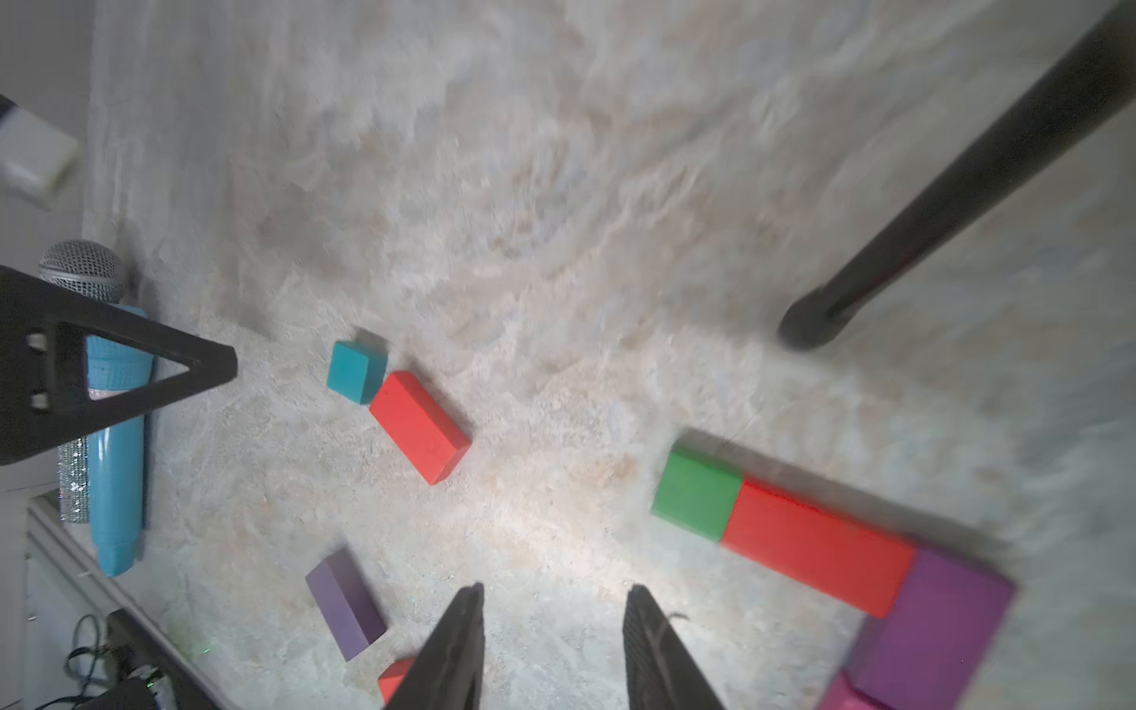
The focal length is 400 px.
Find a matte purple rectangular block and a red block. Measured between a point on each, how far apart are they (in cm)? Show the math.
Matte purple rectangular block: at (357, 625), depth ≈ 26.1 cm
Red block: at (408, 412), depth ≈ 23.5 cm
Gap in the image plane ≈ 13.9 cm
Depth gap = 26.1 - 23.5 = 2.6 cm
Straight-line distance = √(gap in the image plane² + depth gap²) = √(13.9² + 2.6²) = 14.1 cm
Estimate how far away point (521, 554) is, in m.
0.228
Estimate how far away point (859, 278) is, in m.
0.119
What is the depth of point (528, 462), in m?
0.224
